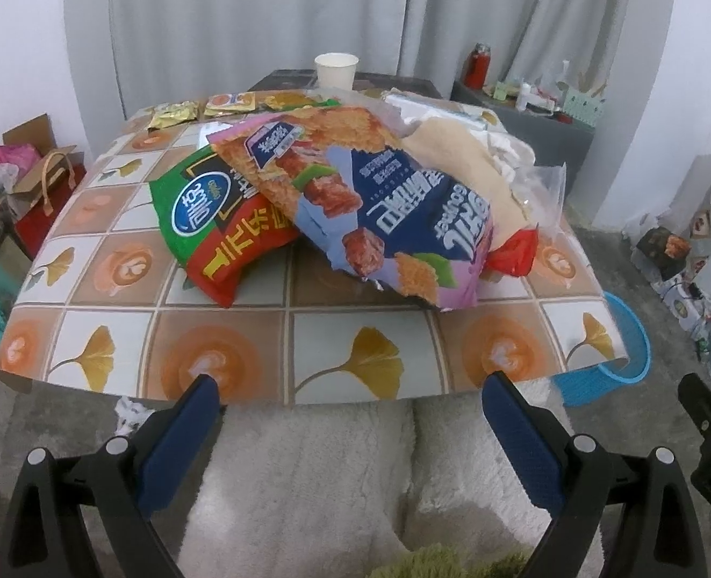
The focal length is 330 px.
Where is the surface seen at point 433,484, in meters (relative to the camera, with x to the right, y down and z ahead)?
(0.058, 0.145, 0.209)

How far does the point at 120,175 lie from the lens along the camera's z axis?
344 millimetres

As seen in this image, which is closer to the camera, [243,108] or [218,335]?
[218,335]

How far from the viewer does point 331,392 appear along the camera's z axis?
0.191m

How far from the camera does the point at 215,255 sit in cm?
20.7

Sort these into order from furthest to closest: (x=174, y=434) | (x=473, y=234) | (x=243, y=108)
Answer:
1. (x=243, y=108)
2. (x=473, y=234)
3. (x=174, y=434)

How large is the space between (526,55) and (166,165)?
1448mm

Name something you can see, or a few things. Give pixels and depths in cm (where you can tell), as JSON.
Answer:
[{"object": "blue mesh basket", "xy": [619, 358]}, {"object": "green-and-red bag", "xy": [221, 224], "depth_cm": 20.5}, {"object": "patterned table", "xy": [329, 358], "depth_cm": 20.4}, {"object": "big purple snack bag", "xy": [377, 202], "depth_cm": 20.1}, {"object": "red wrapper", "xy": [514, 256], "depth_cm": 23.7}, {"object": "beige paper bag", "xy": [463, 159], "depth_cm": 26.6}]

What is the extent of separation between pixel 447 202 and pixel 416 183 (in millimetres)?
27

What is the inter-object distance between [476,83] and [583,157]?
541 millimetres

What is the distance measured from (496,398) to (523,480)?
0.031 meters

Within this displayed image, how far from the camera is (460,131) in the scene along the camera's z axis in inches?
11.13

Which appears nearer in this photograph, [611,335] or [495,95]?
[611,335]

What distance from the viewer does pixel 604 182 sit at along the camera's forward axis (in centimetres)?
108.4

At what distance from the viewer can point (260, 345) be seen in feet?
0.674

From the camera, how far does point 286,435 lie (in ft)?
0.597

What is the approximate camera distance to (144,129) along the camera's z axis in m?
0.449

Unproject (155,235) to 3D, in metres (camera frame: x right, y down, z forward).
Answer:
(-0.189, -0.051, 0.269)
